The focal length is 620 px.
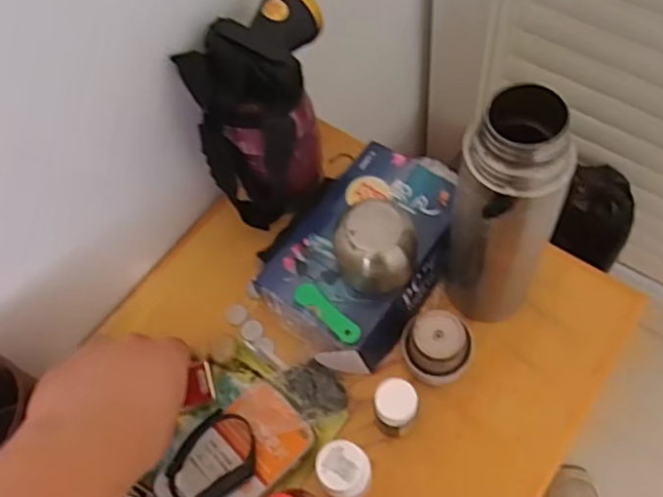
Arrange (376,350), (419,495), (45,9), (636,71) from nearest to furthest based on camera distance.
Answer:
(45,9) → (419,495) → (376,350) → (636,71)

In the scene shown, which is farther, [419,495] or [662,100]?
[662,100]

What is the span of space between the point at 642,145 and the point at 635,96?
69 millimetres

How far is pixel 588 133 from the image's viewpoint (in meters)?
0.795

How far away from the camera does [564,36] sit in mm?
725

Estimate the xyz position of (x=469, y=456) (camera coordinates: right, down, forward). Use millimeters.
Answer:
(101, 152, 449)

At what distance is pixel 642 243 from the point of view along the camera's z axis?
2.946ft

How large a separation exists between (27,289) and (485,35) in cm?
53.0

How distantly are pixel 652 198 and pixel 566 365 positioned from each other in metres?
0.484

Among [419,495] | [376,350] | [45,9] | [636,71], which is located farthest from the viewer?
[636,71]

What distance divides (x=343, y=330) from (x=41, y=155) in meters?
0.237

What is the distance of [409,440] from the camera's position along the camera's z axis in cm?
46.2

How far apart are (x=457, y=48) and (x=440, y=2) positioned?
0.183ft

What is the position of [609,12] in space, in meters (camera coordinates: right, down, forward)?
(0.318, -0.270, 0.693)

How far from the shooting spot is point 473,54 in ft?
2.356

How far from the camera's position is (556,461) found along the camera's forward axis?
44.2cm

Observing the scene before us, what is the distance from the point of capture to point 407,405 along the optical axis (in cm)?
42.8

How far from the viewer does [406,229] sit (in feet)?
1.450

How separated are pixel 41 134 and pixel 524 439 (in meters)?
0.394

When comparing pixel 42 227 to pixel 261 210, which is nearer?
pixel 42 227

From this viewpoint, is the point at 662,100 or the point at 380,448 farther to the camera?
the point at 662,100

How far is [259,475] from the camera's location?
443mm

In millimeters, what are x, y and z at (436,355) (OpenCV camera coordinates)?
(75, 76, 442)
